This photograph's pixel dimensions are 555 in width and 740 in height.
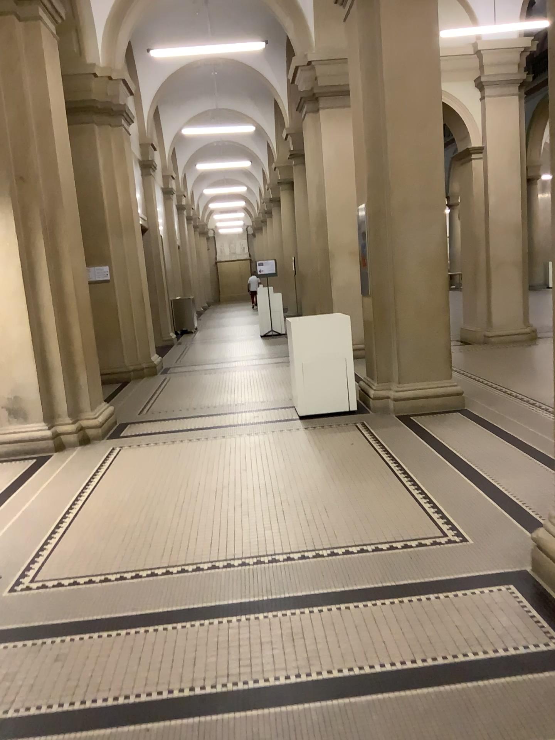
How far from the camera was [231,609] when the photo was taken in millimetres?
2771

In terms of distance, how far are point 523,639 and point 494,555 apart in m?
0.71

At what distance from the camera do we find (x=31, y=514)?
4.13m

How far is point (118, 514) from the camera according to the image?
13.1 ft

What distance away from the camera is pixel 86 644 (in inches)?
103

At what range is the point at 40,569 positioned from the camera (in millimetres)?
3336

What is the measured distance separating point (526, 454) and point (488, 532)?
4.33ft

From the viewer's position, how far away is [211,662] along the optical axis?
7.89 feet

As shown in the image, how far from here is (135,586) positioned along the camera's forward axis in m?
3.06

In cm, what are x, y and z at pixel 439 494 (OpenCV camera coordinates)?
(102, 80, 389)

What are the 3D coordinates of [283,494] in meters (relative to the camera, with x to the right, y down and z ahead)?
(0.03, 0.85, 4.14)

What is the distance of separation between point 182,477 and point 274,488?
0.81 m

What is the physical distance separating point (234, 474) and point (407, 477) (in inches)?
50.6

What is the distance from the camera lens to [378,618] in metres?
2.60

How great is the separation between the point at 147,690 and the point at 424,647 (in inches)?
41.7

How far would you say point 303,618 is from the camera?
265 centimetres

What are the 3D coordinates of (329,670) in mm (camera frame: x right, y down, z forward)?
(189, 1126, 2289)
